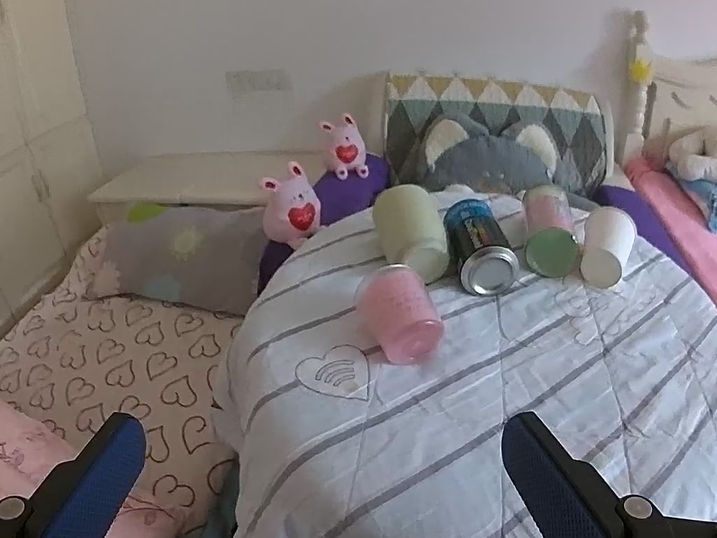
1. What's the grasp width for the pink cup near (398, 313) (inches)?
2.3in.
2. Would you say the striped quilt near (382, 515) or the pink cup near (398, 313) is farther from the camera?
The pink cup.
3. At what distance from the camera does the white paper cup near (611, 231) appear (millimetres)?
421mm.
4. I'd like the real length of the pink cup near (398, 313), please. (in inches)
3.4in.
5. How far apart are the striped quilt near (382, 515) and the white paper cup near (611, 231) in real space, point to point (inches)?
16.0in.
